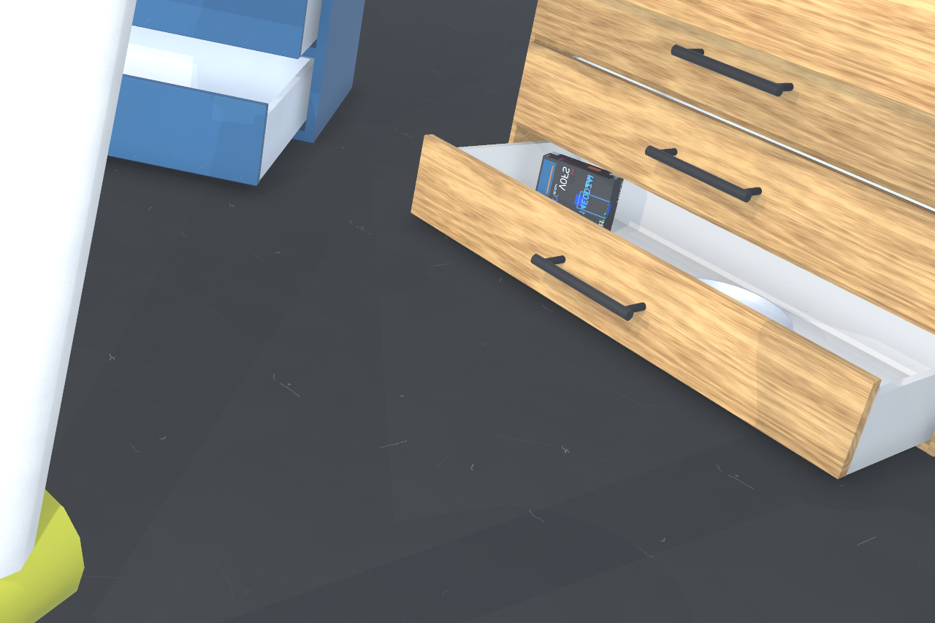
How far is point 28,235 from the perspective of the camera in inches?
17.36

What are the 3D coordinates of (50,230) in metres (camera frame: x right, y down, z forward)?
(-0.152, -0.029, 0.444)

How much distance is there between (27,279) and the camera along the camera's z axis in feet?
1.48

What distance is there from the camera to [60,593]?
563mm

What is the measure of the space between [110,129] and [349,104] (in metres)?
1.35

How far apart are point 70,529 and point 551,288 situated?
74.4cm

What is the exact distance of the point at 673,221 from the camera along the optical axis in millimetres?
1443

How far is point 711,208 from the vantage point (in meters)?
1.24

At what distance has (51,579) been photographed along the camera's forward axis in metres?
0.55

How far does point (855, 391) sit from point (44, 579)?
67.9 centimetres

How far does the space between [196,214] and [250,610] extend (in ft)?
2.10

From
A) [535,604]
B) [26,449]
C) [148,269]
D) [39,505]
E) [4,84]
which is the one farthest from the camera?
[148,269]

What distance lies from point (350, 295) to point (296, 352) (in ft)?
0.46

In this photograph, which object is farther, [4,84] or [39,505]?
[39,505]

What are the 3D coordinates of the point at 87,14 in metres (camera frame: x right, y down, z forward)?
(-0.127, -0.099, 0.407)

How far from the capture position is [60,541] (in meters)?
0.56

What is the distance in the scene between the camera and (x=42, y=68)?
0.41 meters

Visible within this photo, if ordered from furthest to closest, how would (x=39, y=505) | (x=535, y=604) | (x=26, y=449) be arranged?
(x=535, y=604)
(x=39, y=505)
(x=26, y=449)

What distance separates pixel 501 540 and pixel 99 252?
1.755ft

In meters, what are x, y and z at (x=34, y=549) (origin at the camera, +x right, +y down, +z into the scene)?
(-0.193, 0.106, 0.544)

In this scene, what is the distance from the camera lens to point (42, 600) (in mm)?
549

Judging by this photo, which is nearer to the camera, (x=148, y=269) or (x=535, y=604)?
(x=535, y=604)
